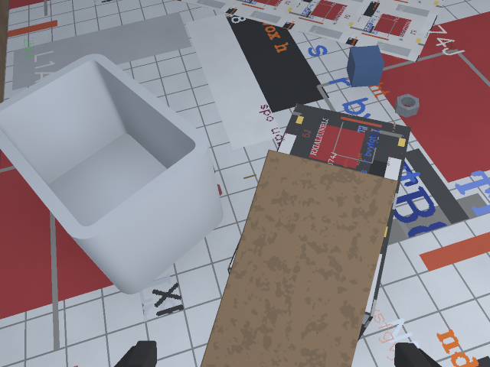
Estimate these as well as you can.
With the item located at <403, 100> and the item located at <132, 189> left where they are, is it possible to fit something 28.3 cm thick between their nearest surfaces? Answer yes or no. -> No
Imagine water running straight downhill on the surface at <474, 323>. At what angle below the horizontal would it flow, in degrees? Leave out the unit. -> 0
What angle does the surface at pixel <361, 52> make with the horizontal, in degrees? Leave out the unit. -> 0
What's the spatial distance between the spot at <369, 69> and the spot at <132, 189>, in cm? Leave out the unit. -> 20.8
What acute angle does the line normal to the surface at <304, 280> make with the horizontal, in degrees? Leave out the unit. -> 68
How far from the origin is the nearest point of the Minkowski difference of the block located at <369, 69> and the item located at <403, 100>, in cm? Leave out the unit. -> 2.5
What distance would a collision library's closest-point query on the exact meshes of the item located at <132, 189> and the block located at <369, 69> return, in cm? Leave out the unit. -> 15.6
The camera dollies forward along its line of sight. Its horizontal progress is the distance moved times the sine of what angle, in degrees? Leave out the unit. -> 35
